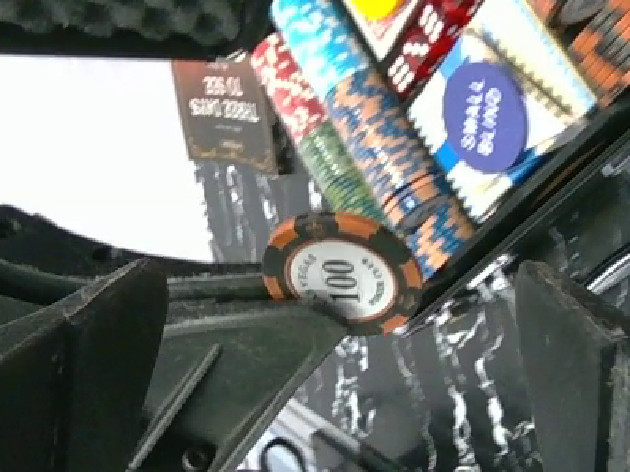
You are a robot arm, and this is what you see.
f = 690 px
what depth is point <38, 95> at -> 66.6 centimetres.
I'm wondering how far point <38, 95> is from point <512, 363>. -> 51.7 centimetres.
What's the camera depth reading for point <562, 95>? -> 25.0 centimetres.
